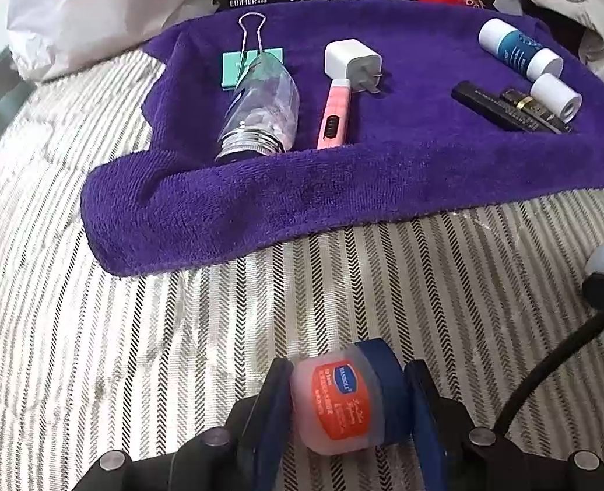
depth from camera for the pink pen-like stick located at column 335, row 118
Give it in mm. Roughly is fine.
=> 175mm
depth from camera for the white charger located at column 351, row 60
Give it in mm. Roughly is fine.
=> 196mm
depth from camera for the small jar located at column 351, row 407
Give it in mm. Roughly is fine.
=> 97mm
